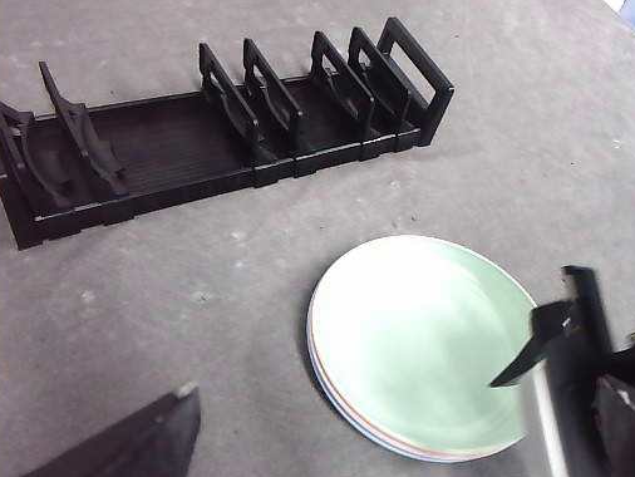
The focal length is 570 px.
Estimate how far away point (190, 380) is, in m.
0.41
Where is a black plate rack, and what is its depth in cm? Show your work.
Position in the image: (77, 168)
Edge pixels: (200, 45), (237, 189)
Apparent span = sqrt((237 - 200)^2 + (189 - 45)^2) = 149 px
Real span ≈ 13.2 cm
Distance = focal length * real span / apparent span = 570 * 13.2 / 149 = 50.5 cm
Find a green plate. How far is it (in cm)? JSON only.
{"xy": [417, 319], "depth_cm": 49.6}
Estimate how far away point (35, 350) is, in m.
0.39
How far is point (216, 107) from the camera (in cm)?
54.9
